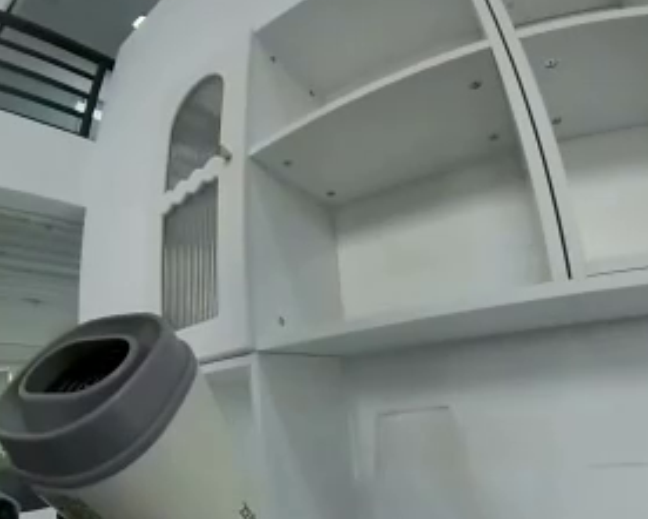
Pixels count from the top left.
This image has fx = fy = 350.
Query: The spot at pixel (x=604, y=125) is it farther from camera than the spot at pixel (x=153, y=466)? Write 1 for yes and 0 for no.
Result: 1
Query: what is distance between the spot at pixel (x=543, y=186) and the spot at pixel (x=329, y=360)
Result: approx. 44.7 centimetres
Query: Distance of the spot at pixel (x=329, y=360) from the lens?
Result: approx. 62.7 centimetres
